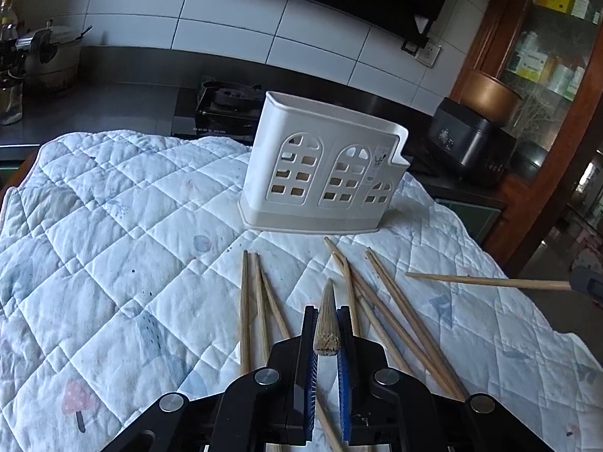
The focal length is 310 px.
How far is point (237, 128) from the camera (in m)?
0.640
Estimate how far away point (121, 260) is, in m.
0.237
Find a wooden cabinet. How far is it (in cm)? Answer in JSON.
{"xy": [550, 62], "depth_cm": 87.2}
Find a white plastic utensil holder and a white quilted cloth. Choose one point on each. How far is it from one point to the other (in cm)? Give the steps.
White plastic utensil holder: pixel (325, 174), depth ≈ 33.1 cm
White quilted cloth: pixel (89, 264), depth ≈ 21.7 cm
Difference across the image ≈ 23.0 cm
Depth difference = 33.1 − 21.7 = 11.4 cm
Total distance = √(difference across the image² + depth difference²) = √(23.0² + 11.4²) = 25.7 cm
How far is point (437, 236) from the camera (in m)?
0.492
